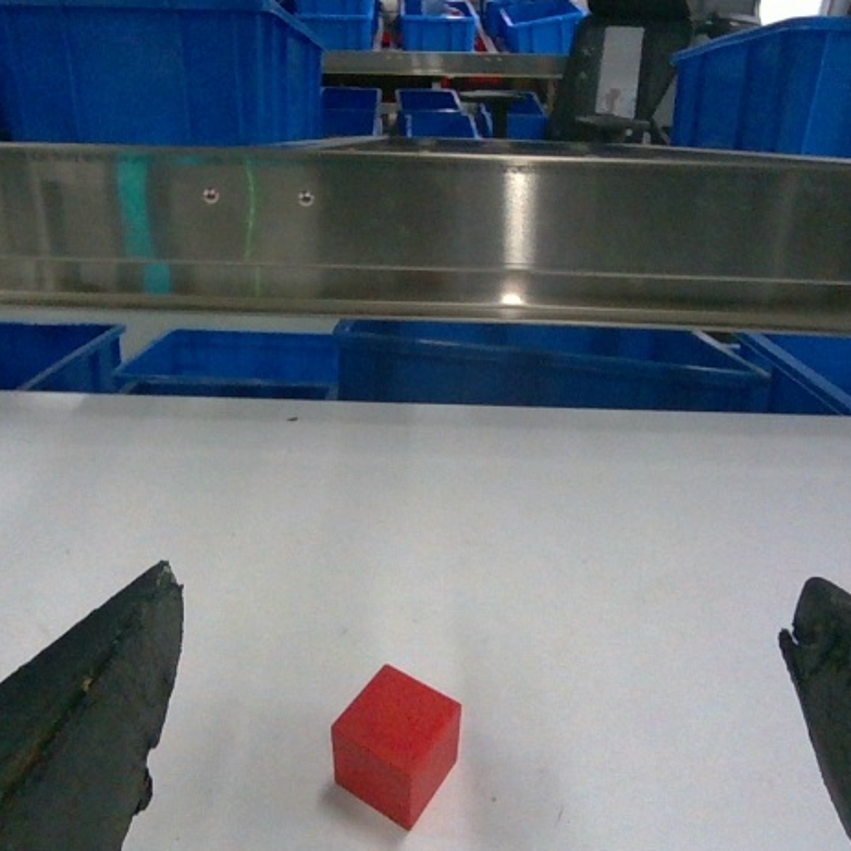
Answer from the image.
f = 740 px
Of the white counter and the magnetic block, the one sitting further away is the white counter.
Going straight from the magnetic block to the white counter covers 20 centimetres.
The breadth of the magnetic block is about 5 centimetres.
